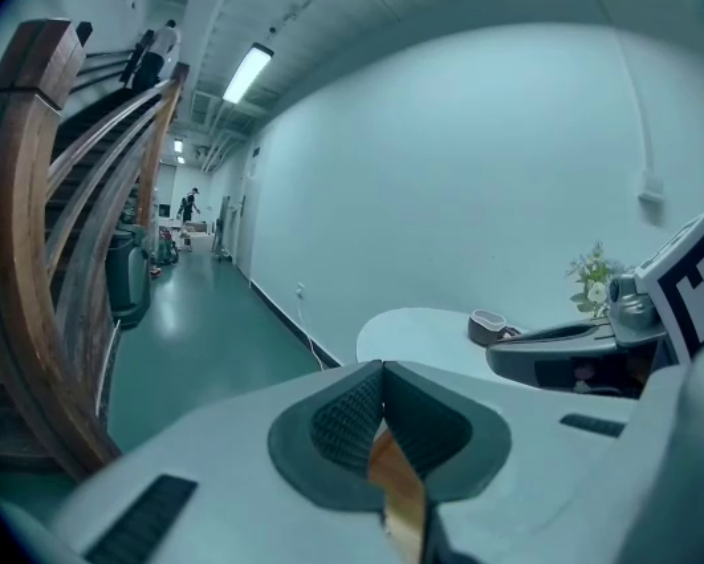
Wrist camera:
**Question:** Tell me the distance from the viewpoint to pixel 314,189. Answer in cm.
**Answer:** It's 138.8 cm away.

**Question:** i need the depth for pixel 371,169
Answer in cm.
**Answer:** Looks like 99.5 cm.

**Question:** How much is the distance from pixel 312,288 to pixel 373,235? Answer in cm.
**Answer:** Somewhere around 65.5 cm.

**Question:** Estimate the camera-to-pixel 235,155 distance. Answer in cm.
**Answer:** Around 349.5 cm.

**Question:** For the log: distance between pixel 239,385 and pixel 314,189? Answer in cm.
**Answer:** Estimated: 137.9 cm.

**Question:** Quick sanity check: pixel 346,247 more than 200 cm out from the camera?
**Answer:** no

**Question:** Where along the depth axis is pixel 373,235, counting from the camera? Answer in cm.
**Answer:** Roughly 101.3 cm.

